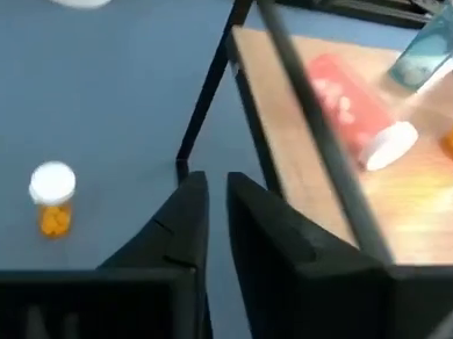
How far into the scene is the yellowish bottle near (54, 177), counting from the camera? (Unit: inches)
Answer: 9.2 in
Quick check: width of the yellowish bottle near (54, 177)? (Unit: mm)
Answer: 22 mm
